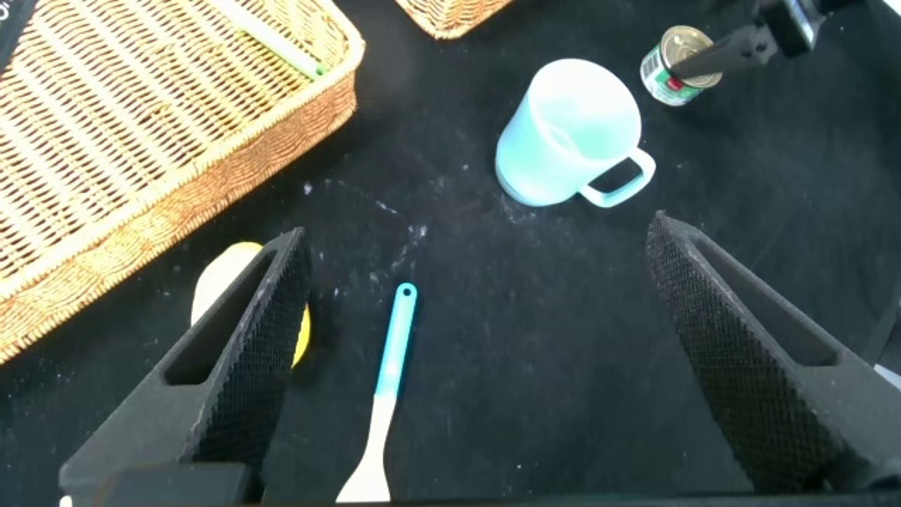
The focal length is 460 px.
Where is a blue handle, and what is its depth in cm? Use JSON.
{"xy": [404, 297], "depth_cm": 31.4}
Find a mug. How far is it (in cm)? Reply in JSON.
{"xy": [570, 106], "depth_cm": 33.2}
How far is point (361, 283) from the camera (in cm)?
32.7
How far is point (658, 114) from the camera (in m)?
0.435
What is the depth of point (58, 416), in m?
0.265
